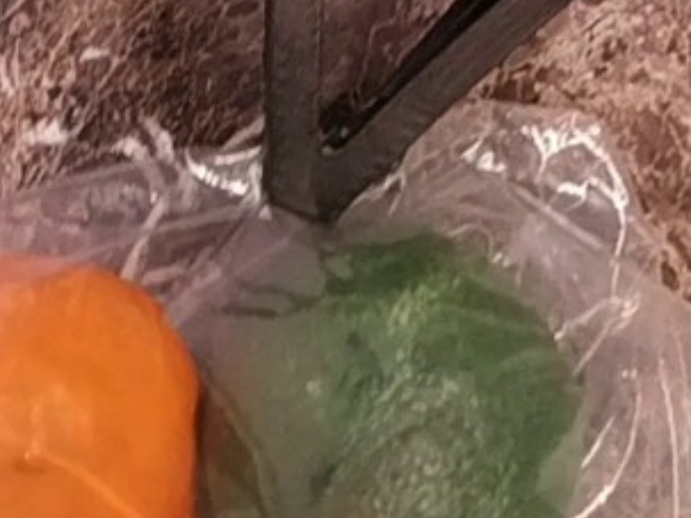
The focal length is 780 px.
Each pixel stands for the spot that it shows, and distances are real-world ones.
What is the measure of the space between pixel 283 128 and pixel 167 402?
57 millimetres

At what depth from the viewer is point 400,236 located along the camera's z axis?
177 mm

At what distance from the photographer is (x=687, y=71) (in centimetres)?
21.0

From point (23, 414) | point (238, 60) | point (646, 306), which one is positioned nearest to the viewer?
point (23, 414)

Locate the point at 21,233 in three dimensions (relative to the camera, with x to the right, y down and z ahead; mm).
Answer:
(-88, -7, 200)

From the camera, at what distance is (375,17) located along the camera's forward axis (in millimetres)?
226

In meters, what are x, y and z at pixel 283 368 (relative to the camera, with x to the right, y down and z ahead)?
(-0.013, 0.023, 0.162)

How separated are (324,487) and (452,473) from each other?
0.025 metres

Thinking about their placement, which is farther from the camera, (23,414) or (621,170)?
(621,170)

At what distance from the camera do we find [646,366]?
170mm

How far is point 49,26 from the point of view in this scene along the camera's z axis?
9.35 inches

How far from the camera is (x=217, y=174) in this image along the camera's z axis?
8.05 inches

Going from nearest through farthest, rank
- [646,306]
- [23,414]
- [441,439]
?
[23,414]
[441,439]
[646,306]

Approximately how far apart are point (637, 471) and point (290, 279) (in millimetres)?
88

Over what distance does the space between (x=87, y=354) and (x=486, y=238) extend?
0.312 feet

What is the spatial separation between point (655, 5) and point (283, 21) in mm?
141

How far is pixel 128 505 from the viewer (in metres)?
0.130

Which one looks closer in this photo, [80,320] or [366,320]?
[80,320]

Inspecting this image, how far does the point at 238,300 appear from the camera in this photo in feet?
0.591

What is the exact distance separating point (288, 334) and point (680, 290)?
95mm

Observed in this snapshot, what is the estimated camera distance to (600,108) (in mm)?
206

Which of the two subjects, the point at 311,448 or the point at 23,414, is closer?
the point at 23,414

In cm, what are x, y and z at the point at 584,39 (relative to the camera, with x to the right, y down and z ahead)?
(7.0, -6.5, 21.7)
